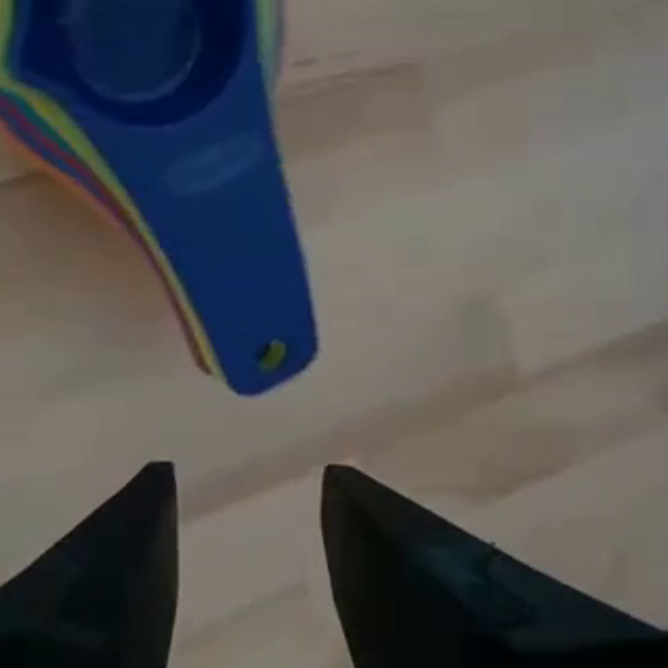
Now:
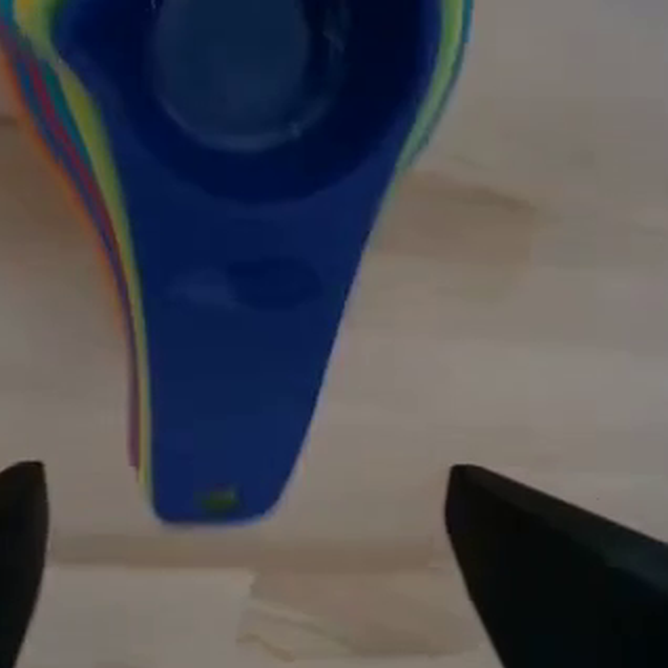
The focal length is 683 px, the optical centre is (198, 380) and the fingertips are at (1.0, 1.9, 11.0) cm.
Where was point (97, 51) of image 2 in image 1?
[43, 70]
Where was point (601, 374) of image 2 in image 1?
[550, 162]
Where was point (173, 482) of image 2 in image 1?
[235, 359]
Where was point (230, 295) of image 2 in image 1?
[198, 187]
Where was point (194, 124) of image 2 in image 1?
[124, 92]
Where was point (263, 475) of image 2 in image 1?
[293, 320]
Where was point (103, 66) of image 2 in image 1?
[53, 78]
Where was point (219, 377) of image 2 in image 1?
[221, 252]
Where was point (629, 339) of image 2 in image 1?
[554, 125]
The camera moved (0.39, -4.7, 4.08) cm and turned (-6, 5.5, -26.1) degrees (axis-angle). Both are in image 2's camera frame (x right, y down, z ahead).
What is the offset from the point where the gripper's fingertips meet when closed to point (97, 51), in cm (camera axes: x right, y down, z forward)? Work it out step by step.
Match in image 1: (43, 70)
Lens distortion: small
Corrected for the turn = (43, 70) rotated by (6, -5.5, 26.1) degrees = (146, -81)
Parallax in y = -81 - 51 = -132 px
Pixels from centre = -81 - 380 = -461 px
Depth = (focal length * move down - pixels from centre * move ahead) / parallax = (683 * (-4.7) - (-461) * 4.08) / (-132) = (-3210.1 - (-1880.88)) / (-132) = -1329.22 / (-132) = 10.1 cm
Right of the camera = (x - centre x) * depth / focal length = (97 - 198) * 10.1 / 683 = -1.5 cm
Down from the camera = (y - centre y) * depth / focal length = (51 - 380) * 10.1 / 683 = -4.9 cm
Offset = (right, down, depth) - fingertips = (-1.5, -4.9, 10.1) - (1.0, 1.9, 11.0) = (-2.5, -6.8, -0.9) cm
Between the fingers? no
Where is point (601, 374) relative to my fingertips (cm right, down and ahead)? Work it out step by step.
Match in image 1: (550, 162)
Lens distortion: small
Corrected for the turn = (550, 162) rotated by (6, -5.5, 26.1) degrees = (553, 257)
Parallax in y = 257 - 374 = -117 px
Pixels from centre = 257 - 380 = -123 px
Depth = (focal length * move down - pixels from centre * move ahead) / parallax = (683 * (-4.7) - (-123) * 4.08) / (-117) = (-3210.1 - (-501.84)) / (-117) = -2708.26 / (-117) = 23.1 cm
Right of the camera ~ 13.8 cm
Down from the camera ~ -0.2 cm
Offset = (right, down, depth) - fingertips = (13.8, -0.2, 23.1) - (1.0, 1.9, 11.0) = (12.8, -2.1, 12.1) cm
Between the fingers? no
